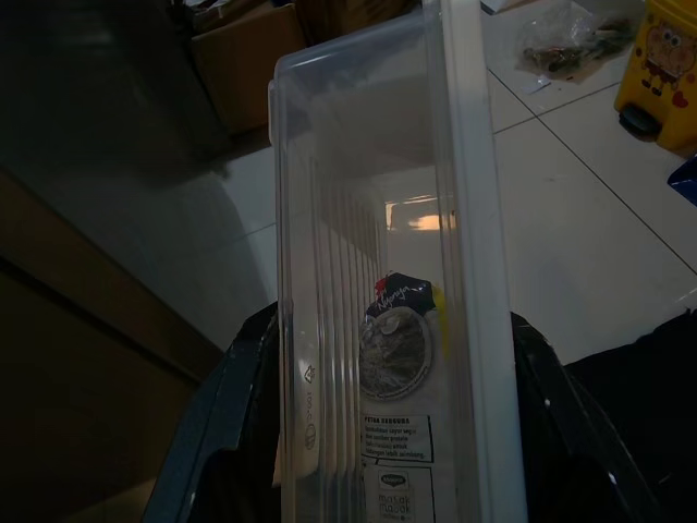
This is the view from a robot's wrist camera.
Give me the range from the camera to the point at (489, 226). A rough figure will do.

approximately 3 inches

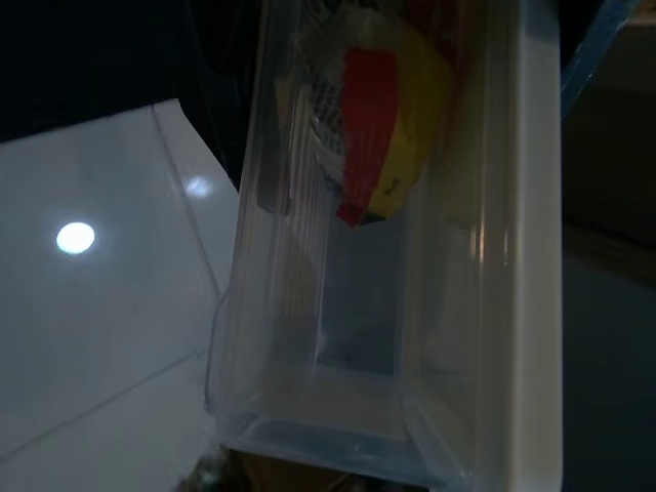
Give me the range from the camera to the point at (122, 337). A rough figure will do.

approximately 32 inches

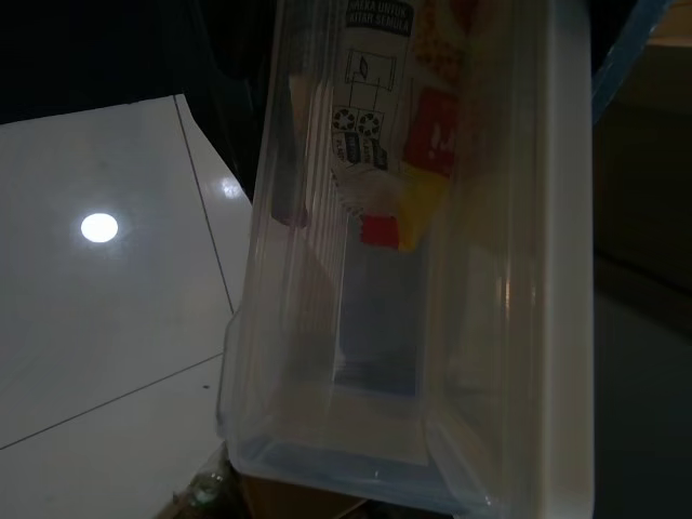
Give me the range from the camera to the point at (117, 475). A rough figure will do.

approximately 36 inches

